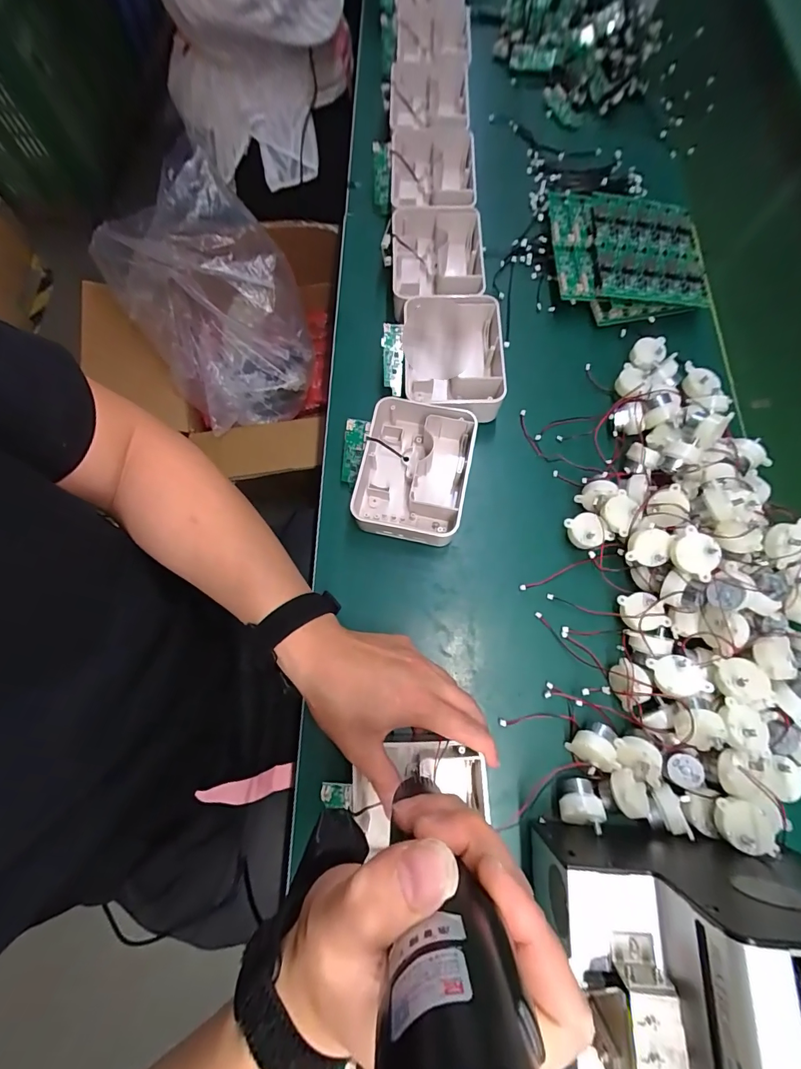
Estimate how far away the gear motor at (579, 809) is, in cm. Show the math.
Edge pixels: (564, 779), (599, 834)
Physical size ≈ 5.1 cm
Size in pixels = √((599 - 564)² + (834 - 779)²) = 65 px
Focal length ≈ 420 px
Depth = focal length · physical size / size in pixels = 420 · 5.1 / 65 = 33.0 cm
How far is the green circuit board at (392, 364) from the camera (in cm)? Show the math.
Edge pixels: (391, 323), (394, 396)
Physical size ≈ 7.7 cm
Size in pixels = √((394 - 391)² + (396 - 323)²) = 73 px
Depth = focal length · physical size / size in pixels = 420 · 7.7 / 73 = 44.3 cm
